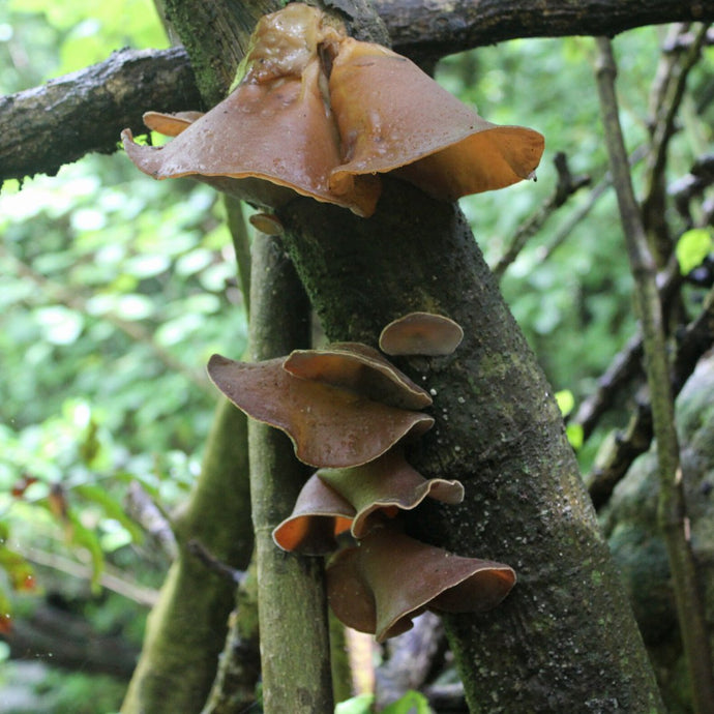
sensor-to-thin twig at (664, 135) distance	18.1 inches
the small mushroom cap at (316, 413) max extent	2.1 inches
